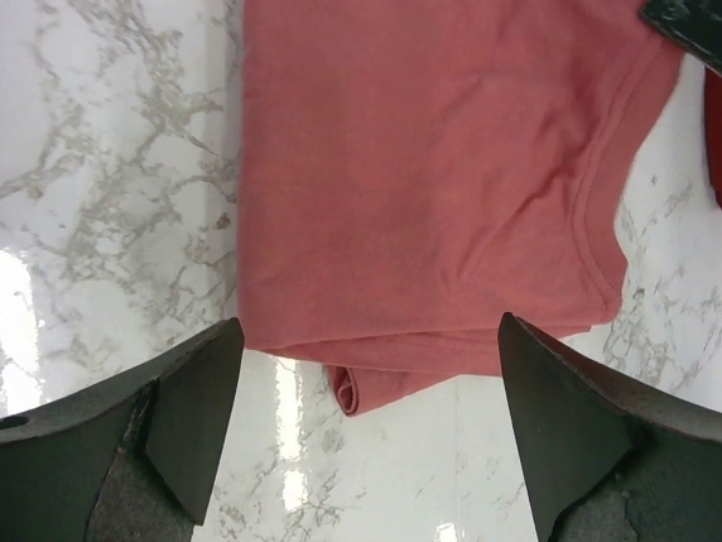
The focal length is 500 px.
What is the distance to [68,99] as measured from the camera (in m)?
0.20

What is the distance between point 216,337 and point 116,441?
49mm

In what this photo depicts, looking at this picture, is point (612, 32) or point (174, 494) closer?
point (174, 494)

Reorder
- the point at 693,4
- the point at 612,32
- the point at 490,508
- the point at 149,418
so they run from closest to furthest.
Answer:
1. the point at 149,418
2. the point at 693,4
3. the point at 612,32
4. the point at 490,508

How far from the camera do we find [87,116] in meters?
0.20

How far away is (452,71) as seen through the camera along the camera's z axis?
244 mm

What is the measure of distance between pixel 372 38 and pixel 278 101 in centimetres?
5.4

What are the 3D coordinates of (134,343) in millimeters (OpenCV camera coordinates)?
(-99, 32, 218)

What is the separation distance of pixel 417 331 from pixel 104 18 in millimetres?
193

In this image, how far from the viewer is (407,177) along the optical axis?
23.9 centimetres

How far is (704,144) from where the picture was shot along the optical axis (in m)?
0.37

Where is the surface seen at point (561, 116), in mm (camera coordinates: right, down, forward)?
(111, -86, 270)

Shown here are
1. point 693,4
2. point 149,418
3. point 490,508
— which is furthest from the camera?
point 490,508

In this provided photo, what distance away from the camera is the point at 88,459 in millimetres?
71

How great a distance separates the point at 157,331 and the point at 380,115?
0.14m

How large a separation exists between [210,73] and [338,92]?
5.8 cm

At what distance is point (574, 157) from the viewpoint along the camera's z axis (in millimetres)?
276

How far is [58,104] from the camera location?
0.20 meters

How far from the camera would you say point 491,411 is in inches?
11.97

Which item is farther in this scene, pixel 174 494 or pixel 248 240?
pixel 248 240

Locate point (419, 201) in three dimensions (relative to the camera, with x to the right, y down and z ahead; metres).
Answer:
(0.029, -0.034, 0.242)

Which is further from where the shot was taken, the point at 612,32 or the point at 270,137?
the point at 612,32

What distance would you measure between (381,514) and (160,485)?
0.699 feet
